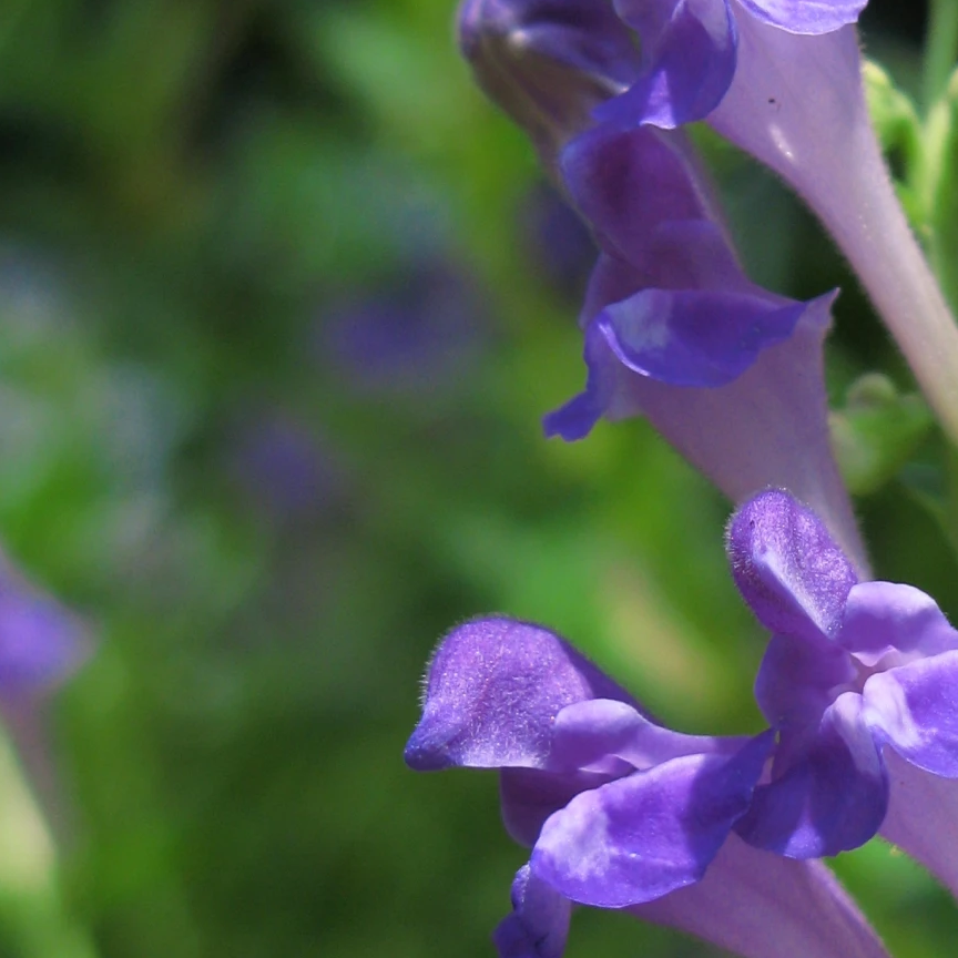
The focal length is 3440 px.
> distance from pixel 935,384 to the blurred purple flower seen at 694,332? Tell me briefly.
1.1 cm or so.
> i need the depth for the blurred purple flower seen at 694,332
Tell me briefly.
10.4 cm or so.
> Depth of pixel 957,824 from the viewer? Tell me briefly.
Looks like 10.6 cm.
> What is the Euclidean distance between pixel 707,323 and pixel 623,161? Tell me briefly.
About 0.7 cm.
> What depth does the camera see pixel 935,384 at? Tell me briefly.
Maybe 11.3 cm.
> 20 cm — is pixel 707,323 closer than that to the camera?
yes
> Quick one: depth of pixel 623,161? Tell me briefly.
10.8 cm, roughly.
